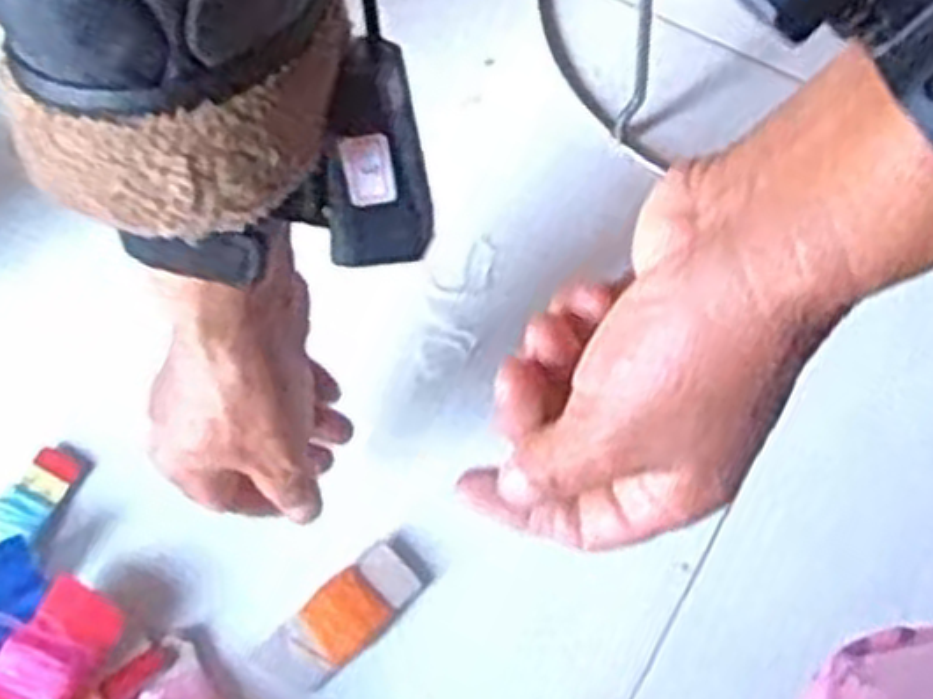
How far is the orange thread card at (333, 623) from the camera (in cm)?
56.2
